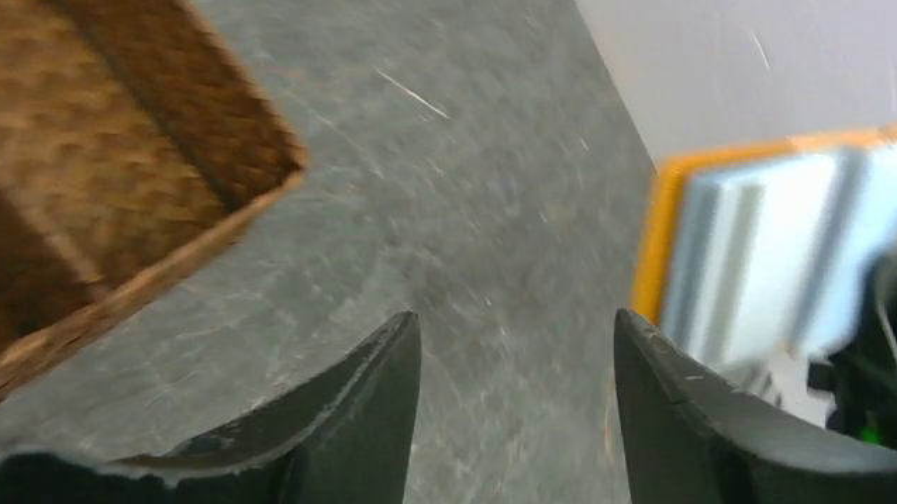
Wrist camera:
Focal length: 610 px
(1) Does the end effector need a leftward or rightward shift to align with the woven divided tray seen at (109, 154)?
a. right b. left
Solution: b. left
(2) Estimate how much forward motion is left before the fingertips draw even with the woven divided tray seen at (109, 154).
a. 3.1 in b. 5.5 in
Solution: b. 5.5 in
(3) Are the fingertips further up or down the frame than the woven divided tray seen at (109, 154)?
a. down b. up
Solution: a. down
